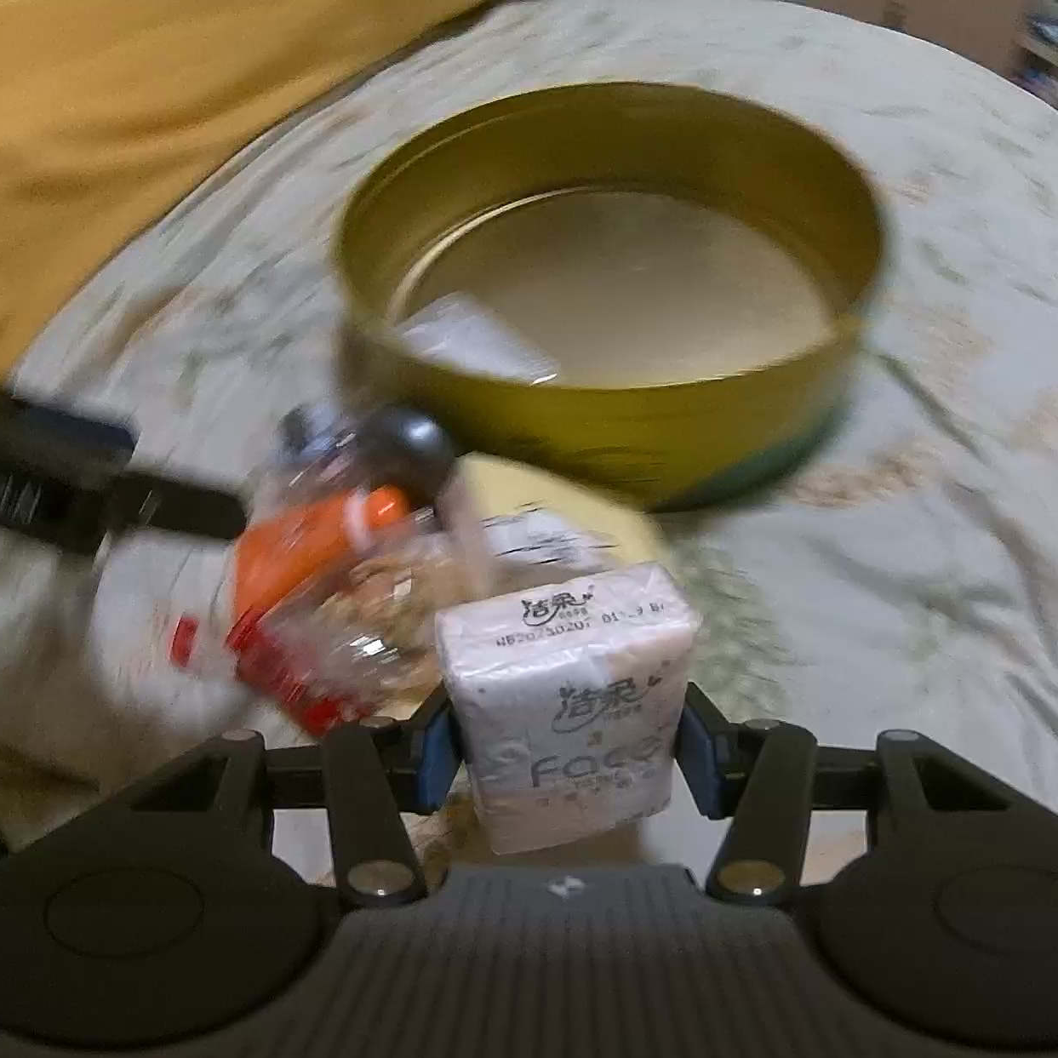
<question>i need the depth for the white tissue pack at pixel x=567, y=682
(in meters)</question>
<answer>The depth is 0.105 m.</answer>
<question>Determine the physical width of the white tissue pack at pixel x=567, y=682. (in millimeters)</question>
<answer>41 mm or so.</answer>
